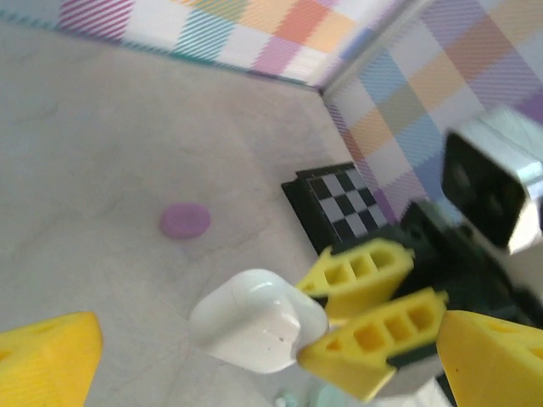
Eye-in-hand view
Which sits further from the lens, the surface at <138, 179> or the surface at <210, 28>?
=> the surface at <210, 28>
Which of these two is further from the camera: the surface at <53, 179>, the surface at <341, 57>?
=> the surface at <341, 57>
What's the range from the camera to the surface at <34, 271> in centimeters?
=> 30.6 centimeters
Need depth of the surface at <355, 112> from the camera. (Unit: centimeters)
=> 83.6 centimeters
